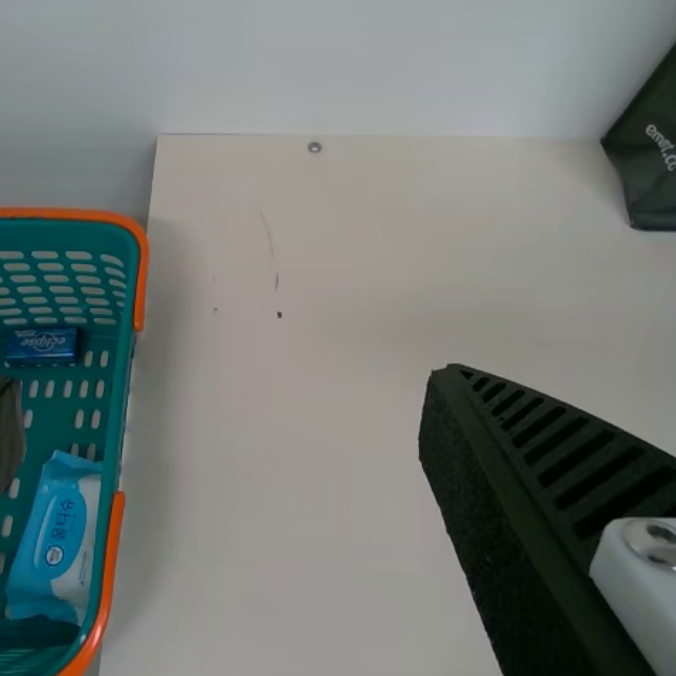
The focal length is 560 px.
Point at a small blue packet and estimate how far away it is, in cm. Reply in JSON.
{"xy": [50, 575], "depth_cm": 48.3}
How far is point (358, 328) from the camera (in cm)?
49.6
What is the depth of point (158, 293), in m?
0.512
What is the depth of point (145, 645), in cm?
38.2
